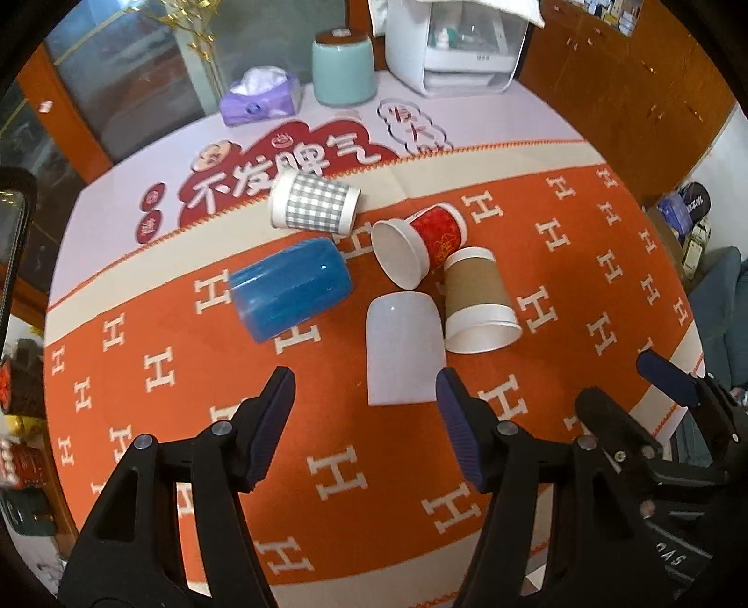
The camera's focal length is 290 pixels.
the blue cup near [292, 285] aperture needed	0.07 meters
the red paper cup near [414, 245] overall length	0.10 meters
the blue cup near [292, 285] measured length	0.10 meters
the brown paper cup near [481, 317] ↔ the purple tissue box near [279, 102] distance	0.46 meters
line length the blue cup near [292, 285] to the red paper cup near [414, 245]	0.11 meters
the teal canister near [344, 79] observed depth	0.39 meters
